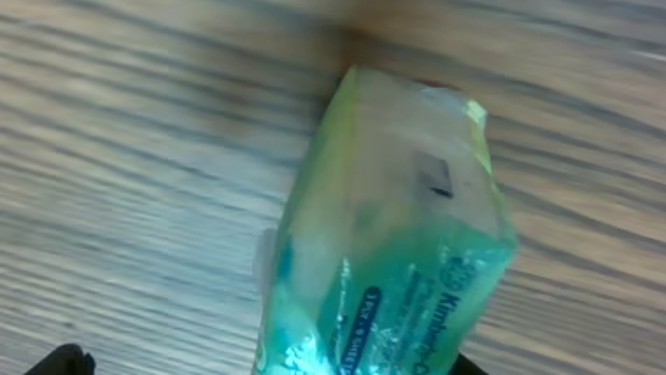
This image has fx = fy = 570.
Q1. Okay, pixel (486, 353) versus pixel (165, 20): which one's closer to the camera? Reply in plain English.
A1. It's pixel (165, 20).

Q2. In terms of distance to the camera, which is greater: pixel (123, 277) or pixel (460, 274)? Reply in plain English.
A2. Probably pixel (123, 277).

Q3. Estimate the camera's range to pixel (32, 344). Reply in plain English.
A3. Approximately 15.7cm.

